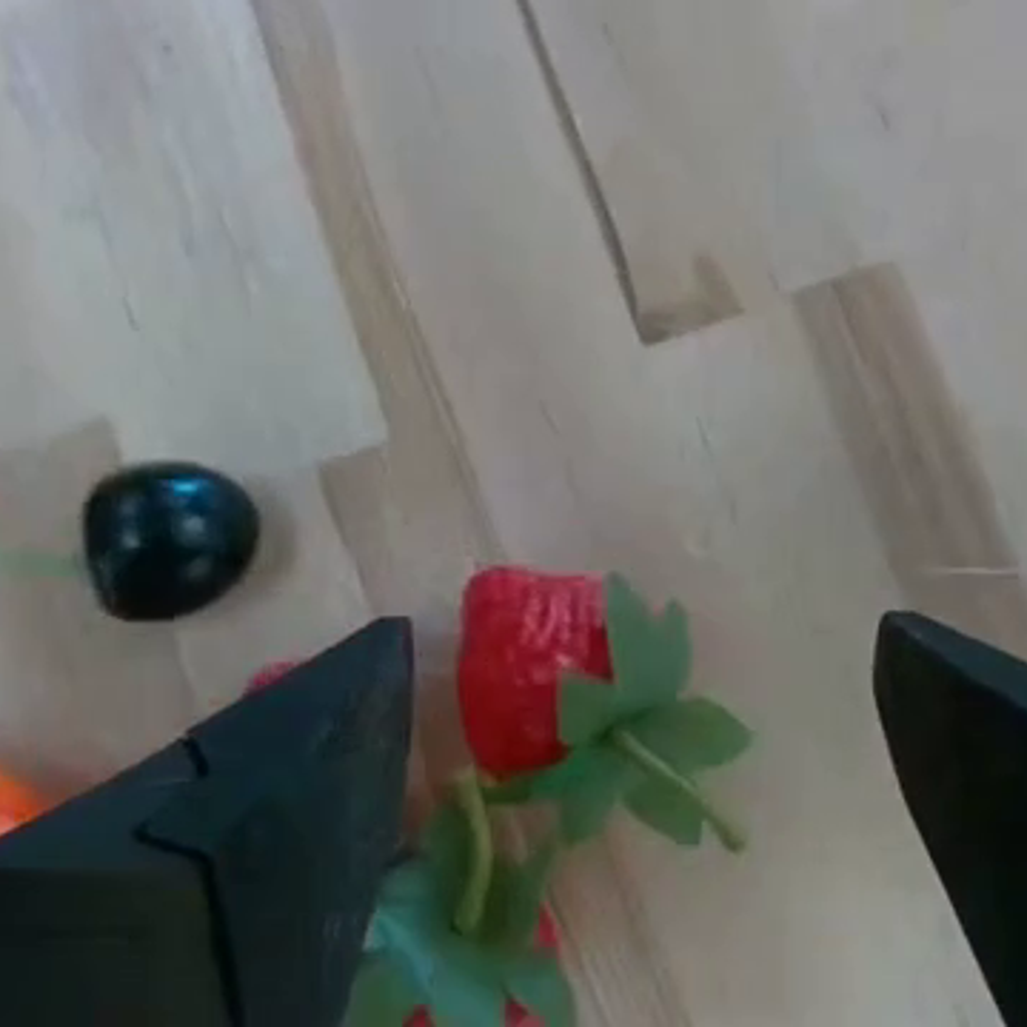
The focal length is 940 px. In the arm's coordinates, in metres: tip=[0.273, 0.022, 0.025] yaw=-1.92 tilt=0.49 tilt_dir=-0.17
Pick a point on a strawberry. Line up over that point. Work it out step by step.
Strawberry: pixel (537, 663)
Spot straight below the gripper: (670, 661)
Gap right in the picture ≈ -0.018 m
Gap up in the picture ≈ 0.000 m
Picture right, in the arm's axes = (cos(yaw), sin(yaw)) = (cos(-1.92), sin(-1.92)) = (-0.342, -0.940)
Picture up, in the arm's axes = (-sin(yaw), cos(yaw)) = (0.940, -0.342)
Move = gap right × picture right + gap up × picture up = -0.018 × (-0.342, -0.940) + 0.000 × (0.940, -0.342) = (0.006, 0.017) m
Goal = tip + move = (0.273, 0.022) + (0.006, 0.017) = (0.279, 0.039) m
Distance to move = √(0.006² + 0.017²) = 0.018 m
Lined up before the move (within 0.02 m)? 0.018 < 0.02, so yes
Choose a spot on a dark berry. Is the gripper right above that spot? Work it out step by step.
Dark berry: pixel (172, 540)
Spot straight below the gripper: (670, 661)
Gap right in the picture ≈ -0.071 m
Gap up in the picture ≈ 0.017 m
Picture right, in the arm's axes = (cos(yaw), sin(yaw)) = (cos(-1.92), sin(-1.92)) = (-0.342, -0.940)
Picture up, in the arm's axes = (-sin(yaw), cos(yaw)) = (0.940, -0.342)
Move = gap right × picture right + gap up × picture up = -0.071 × (-0.342, -0.940) + 0.017 × (0.940, -0.342) = (0.040, 0.061) m
Goal = tip + move = (0.273, 0.022) + (0.040, 0.061) = (0.313, 0.083) m
Distance to move = √(0.040² + 0.061²) = 0.073 m
Lined up (within 0.02 m)? 0.073 ≥ 0.02, so no
